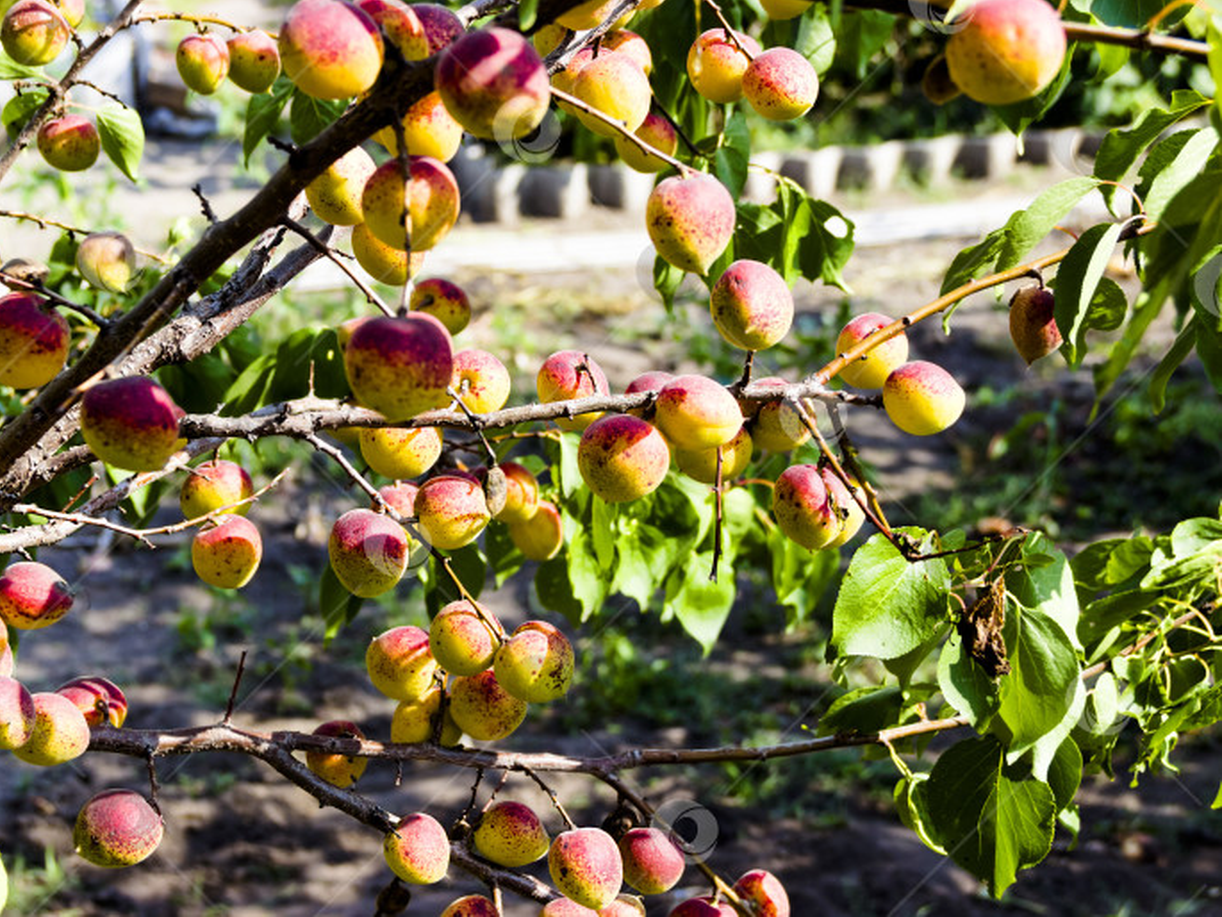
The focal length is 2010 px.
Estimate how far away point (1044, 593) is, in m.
0.847
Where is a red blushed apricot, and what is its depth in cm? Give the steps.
Pixel: (1007, 49)
Opposite edges: (955, 81), (1058, 16)
Span in the image = √((1058 - 955)² + (81 - 16)²) = 122 px
Real span ≈ 4.0 cm
Depth = focal length × real span / span in the image = 2010 × 4.0 / 122 = 65.9 cm
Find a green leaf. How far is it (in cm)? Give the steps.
Pixel: (989, 812)
Opposite edges: (951, 748), (1023, 867)
Span in the image = √((1023 - 951)² + (867 - 748)²) = 139 px
Real span ≈ 6.3 cm
Depth = focal length × real span / span in the image = 2010 × 6.3 / 139 = 91.1 cm
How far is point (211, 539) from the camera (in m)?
0.949
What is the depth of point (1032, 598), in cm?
84.8
